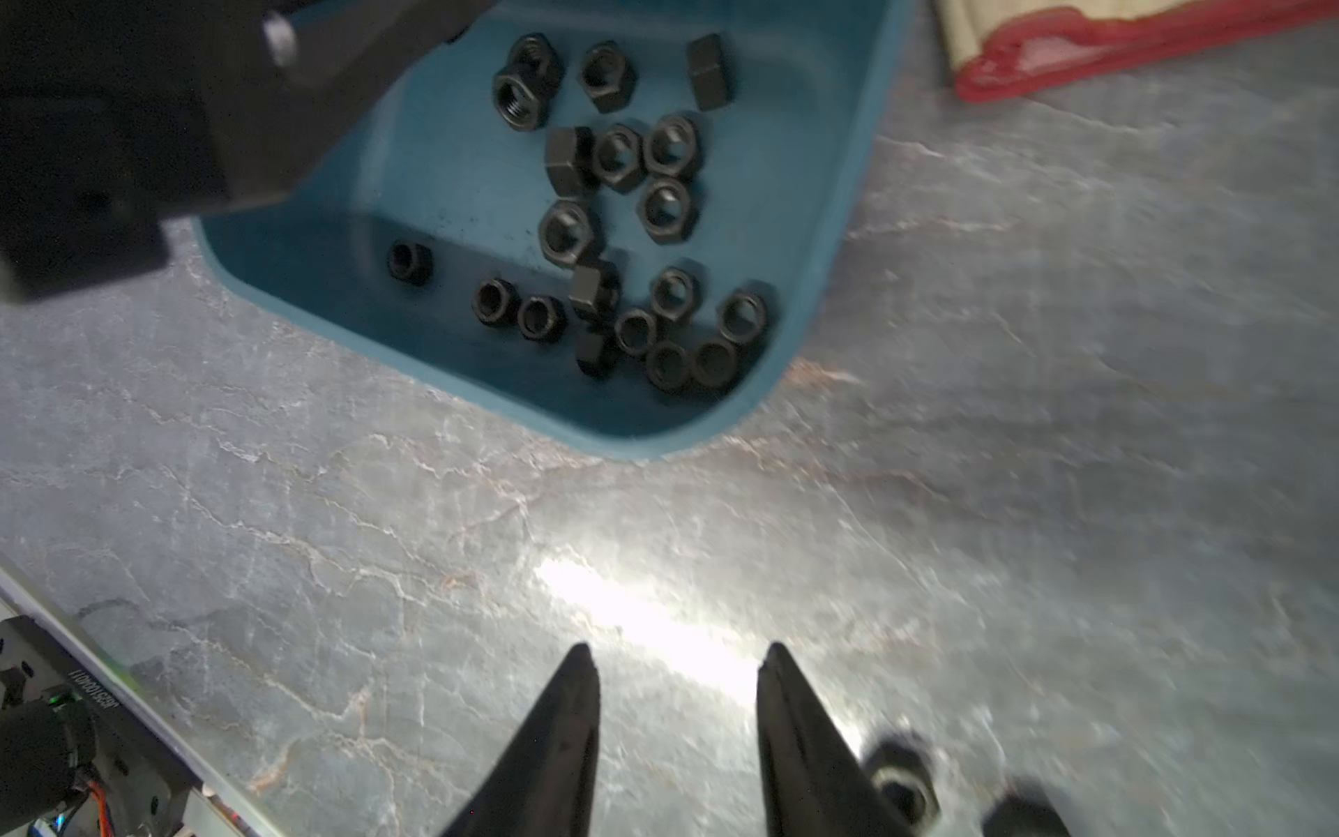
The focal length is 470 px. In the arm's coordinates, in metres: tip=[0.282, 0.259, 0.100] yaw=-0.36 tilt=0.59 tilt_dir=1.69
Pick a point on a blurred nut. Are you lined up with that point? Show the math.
Blurred nut: pixel (902, 780)
Going straight down, the gripper lands at: (738, 567)
Error right in the picture: about 0.055 m
Error up in the picture: about -0.059 m
Picture right, in the arm's axes = (cos(yaw), sin(yaw)) = (cos(-0.36), sin(-0.36)) = (0.936, -0.352)
Picture up, in the arm's axes = (-sin(yaw), cos(yaw)) = (0.352, 0.936)
Move = error right * picture right + error up * picture up = 0.055 * (0.936, -0.352) + (-0.059) * (0.352, 0.936) = (0.031, -0.075) m
Target = tip + move = (0.282, 0.259) + (0.031, -0.075) = (0.313, 0.184) m
Length of the move = sqrt(0.031^2 + (-0.075)^2) = 0.081 m
Lined up (within 0.02 m)? 0.081 >= 0.02, so no
